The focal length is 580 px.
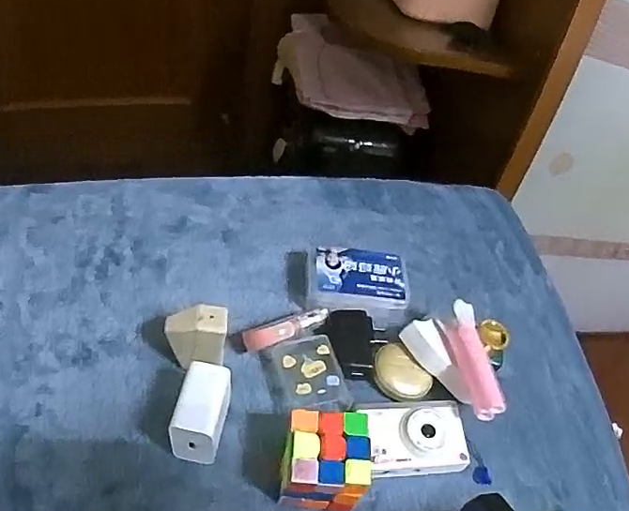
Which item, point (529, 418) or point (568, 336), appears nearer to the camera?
point (529, 418)

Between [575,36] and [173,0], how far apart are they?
90.5 cm

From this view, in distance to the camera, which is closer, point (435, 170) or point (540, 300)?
point (540, 300)

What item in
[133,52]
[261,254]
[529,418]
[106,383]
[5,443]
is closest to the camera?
[5,443]

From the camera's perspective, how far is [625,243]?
46.85 inches

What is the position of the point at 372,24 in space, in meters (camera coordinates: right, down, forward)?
(0.101, -0.364, 0.862)

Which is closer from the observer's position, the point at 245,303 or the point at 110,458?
the point at 110,458

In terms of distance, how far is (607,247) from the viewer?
1192 millimetres

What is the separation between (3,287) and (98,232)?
0.105 meters

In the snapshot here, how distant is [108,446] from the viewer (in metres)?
0.382

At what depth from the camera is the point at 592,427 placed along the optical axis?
0.479 meters

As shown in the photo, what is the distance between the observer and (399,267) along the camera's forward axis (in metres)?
0.515

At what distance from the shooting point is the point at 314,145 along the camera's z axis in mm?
1163

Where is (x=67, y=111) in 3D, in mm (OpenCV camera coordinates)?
(-636, -401, 1402)

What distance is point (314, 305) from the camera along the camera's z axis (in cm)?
49.2

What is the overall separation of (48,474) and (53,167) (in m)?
1.307

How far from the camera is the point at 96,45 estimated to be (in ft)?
4.240

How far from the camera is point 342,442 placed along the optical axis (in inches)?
14.57

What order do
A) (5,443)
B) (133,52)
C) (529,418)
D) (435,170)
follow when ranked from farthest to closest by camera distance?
(133,52) → (435,170) → (529,418) → (5,443)

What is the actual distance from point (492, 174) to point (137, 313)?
713 millimetres

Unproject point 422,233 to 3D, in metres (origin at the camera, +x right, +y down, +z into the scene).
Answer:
(0.113, -0.024, 0.596)

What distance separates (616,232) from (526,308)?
760mm

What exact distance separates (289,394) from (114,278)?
18.9 cm
